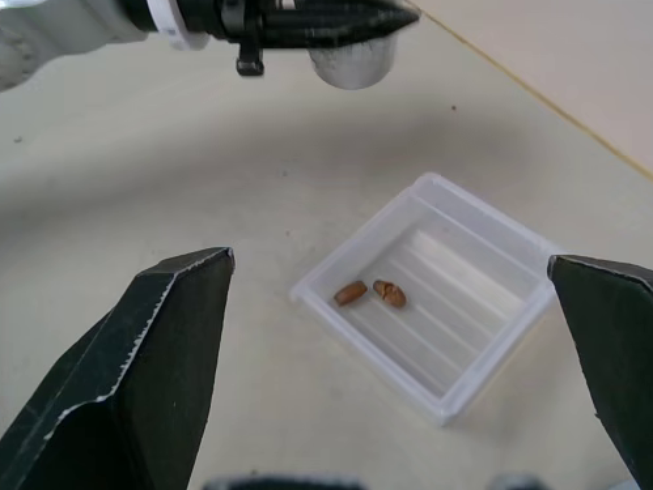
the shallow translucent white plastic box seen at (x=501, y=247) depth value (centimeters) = 28.0
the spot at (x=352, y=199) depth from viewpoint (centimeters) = 31.8
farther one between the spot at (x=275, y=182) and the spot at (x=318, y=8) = spot at (x=275, y=182)
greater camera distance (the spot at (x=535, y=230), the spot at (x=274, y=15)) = spot at (x=535, y=230)
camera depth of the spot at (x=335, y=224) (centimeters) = 30.9
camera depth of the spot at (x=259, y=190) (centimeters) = 33.1
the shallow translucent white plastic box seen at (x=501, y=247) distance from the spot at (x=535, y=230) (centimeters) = 2.7
